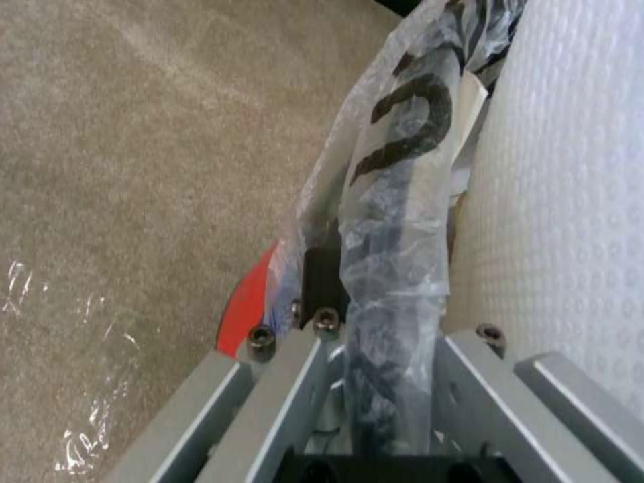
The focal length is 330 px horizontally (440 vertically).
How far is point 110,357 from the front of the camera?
348 mm

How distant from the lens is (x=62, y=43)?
1.521ft

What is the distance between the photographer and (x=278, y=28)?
2.067ft

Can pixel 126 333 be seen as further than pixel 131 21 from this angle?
No

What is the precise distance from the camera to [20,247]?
0.357 meters

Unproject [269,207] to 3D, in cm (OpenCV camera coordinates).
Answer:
(-7.6, -3.4, 48.1)

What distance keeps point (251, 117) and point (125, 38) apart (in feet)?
0.690

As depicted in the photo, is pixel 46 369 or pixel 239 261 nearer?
pixel 46 369

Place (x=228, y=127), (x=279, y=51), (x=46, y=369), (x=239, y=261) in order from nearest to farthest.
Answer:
1. (x=46, y=369)
2. (x=239, y=261)
3. (x=228, y=127)
4. (x=279, y=51)

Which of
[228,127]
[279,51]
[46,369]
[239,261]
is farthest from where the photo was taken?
[279,51]

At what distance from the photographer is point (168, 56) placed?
51.8 centimetres

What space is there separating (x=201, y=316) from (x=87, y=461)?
14.8 centimetres

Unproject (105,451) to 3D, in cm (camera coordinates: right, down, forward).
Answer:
(-21.3, 15.9, 31.9)

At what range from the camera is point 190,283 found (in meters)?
0.404

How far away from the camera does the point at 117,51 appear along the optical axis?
489mm

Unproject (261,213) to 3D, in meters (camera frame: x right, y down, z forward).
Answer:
(-0.086, -0.027, 0.473)

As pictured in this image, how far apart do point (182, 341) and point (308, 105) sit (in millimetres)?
365

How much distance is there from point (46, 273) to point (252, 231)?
233 millimetres

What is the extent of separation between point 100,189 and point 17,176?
0.086m

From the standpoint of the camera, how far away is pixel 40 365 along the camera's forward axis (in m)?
0.325

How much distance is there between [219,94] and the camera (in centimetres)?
52.5

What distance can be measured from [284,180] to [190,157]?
0.138 m
